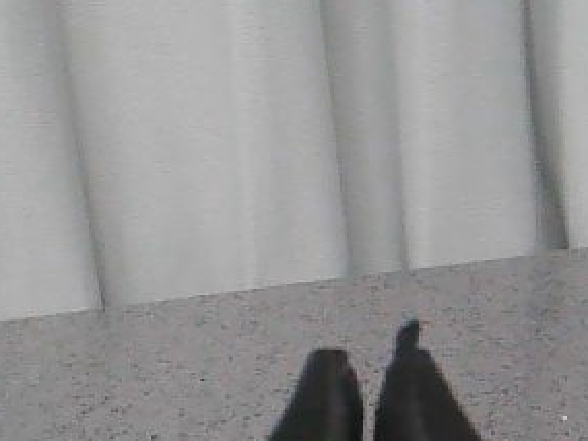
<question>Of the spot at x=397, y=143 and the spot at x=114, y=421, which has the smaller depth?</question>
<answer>The spot at x=114, y=421.</answer>
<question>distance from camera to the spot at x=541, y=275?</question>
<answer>About 64.9 centimeters.</answer>
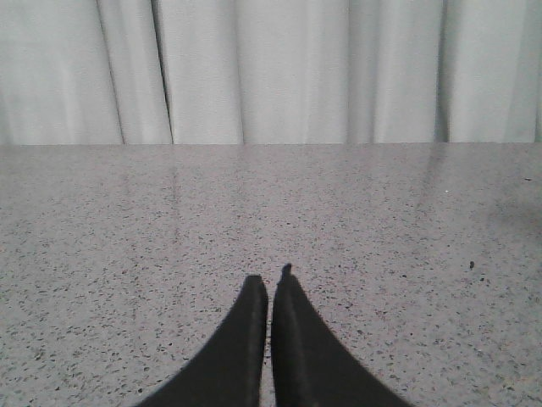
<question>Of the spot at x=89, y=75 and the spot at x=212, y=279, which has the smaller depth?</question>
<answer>The spot at x=212, y=279.</answer>
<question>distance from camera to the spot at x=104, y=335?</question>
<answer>About 24.7 centimeters.</answer>
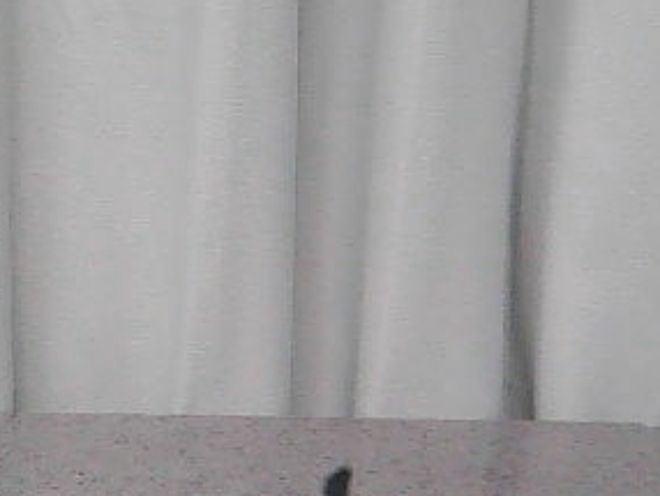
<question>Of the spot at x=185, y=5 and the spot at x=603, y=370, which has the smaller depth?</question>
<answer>The spot at x=185, y=5.</answer>
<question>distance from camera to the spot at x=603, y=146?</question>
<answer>About 66.7 centimeters.</answer>
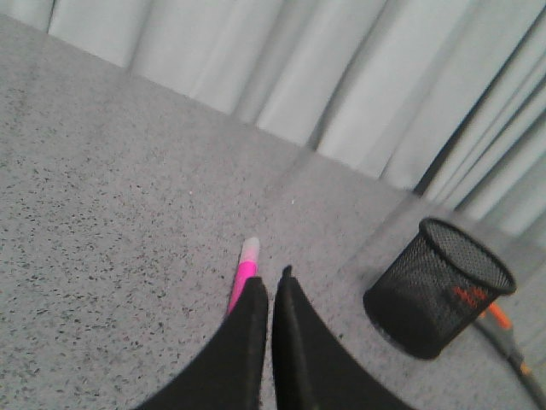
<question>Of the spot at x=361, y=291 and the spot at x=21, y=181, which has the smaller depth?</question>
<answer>The spot at x=21, y=181.</answer>
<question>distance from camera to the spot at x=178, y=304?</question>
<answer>About 28.8 centimeters.</answer>
